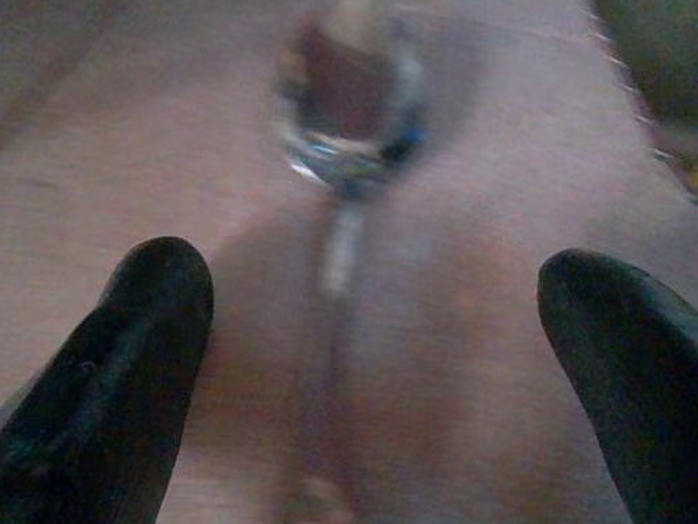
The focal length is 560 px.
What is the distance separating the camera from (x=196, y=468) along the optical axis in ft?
0.309

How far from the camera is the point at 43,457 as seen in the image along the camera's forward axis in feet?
0.183

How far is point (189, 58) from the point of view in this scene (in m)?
0.174

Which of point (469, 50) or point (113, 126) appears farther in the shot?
point (469, 50)

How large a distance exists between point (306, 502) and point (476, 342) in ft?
0.160

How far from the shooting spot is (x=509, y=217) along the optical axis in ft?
0.478

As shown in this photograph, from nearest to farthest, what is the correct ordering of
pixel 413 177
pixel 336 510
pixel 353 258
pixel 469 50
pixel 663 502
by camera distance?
pixel 663 502, pixel 336 510, pixel 353 258, pixel 413 177, pixel 469 50

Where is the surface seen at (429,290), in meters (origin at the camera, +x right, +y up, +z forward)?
(0.019, -0.006, 0.126)

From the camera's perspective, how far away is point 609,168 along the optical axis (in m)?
0.167

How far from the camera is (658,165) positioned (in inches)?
6.79

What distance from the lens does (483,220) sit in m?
0.143

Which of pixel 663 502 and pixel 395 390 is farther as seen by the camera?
pixel 395 390

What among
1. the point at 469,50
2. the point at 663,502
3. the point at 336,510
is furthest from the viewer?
the point at 469,50

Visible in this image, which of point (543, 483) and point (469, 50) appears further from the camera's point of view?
point (469, 50)

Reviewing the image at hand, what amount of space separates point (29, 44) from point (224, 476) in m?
0.147

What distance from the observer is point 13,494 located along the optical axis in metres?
0.053

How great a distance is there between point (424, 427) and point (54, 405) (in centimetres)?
6.6

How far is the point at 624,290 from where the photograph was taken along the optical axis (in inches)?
3.23

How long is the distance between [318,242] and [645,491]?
0.269ft

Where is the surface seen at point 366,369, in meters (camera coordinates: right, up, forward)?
(0.004, -0.022, 0.110)

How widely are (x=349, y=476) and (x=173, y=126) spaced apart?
10.4cm

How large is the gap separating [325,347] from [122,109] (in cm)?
9.3

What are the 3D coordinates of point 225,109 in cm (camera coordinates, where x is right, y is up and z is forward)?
(-3.5, 4.4, 15.9)
